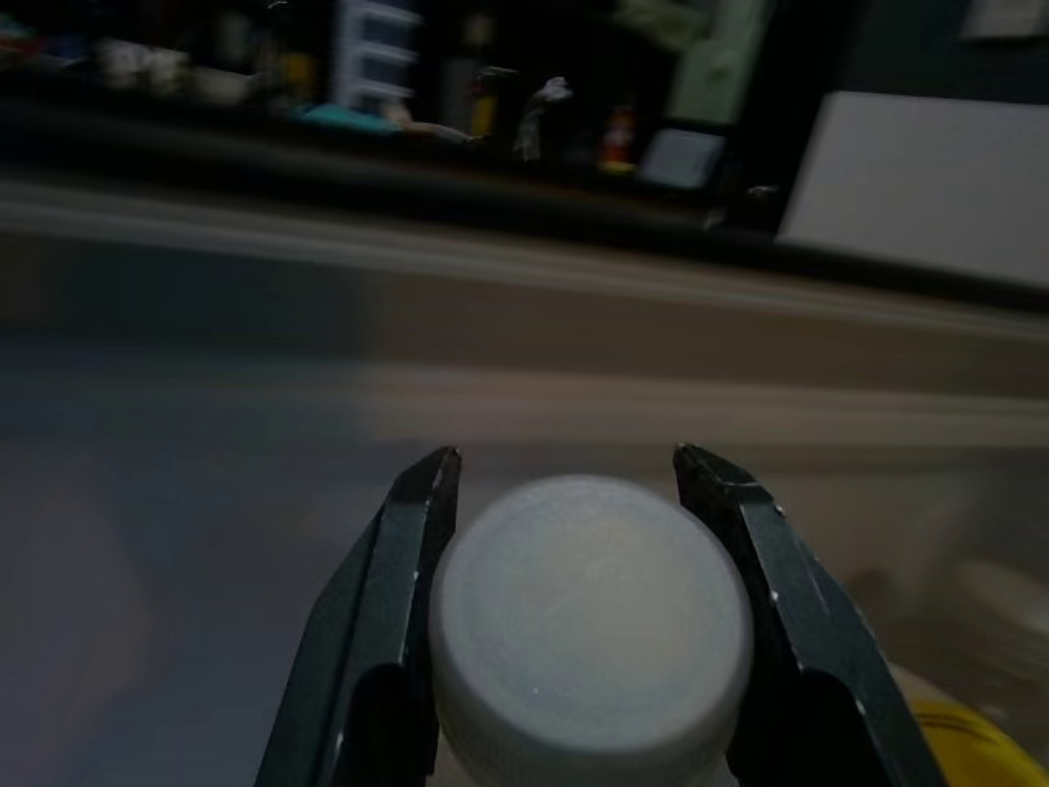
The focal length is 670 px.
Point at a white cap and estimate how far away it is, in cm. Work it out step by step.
Location: (592, 614)
Edge pixels: (431, 631), (751, 631)
Size in pixels = 751 - 431 = 320 px
Actual size ≈ 3.4 cm
Depth = focal length * actual size / size in pixels = 670 * 3.4 / 320 = 7.1 cm
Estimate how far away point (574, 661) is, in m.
0.067
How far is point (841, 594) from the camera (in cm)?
7.3
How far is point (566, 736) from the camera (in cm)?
6.3
